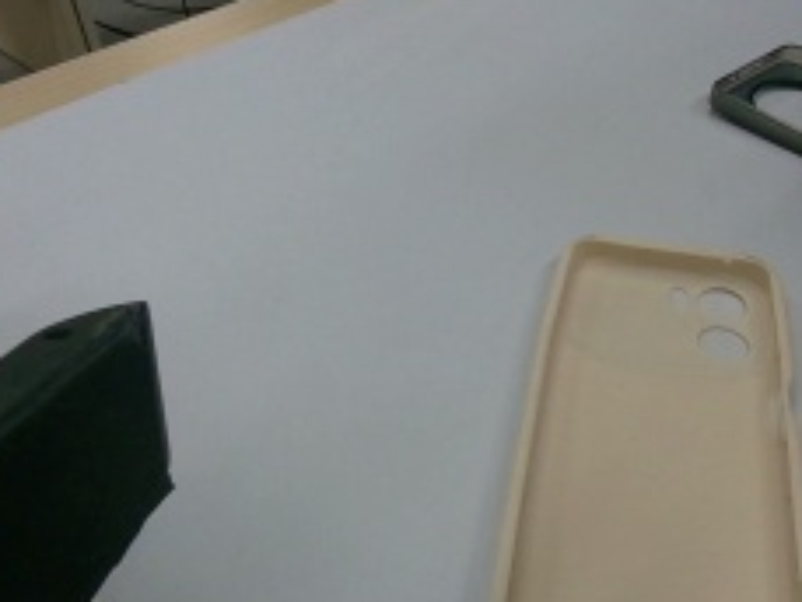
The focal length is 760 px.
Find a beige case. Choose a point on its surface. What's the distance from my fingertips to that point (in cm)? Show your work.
Where the fingertips would meet: pixel (538, 317), depth ≈ 11.2 cm
Beige case: pixel (656, 568), depth ≈ 21.0 cm
Forward = object depth - fingertip depth = 21.0 - 11.2 = 9.8 cm
Right of the fingertips ≈ 4.2 cm
Down from the fingertips ≈ 7.6 cm
Distance = √(forward² + right² + down²) = √(9.8² + 4.2² + 7.6²) = 13.1 cm
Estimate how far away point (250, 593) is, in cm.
20.4
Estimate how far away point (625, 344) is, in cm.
27.6
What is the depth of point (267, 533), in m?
0.217
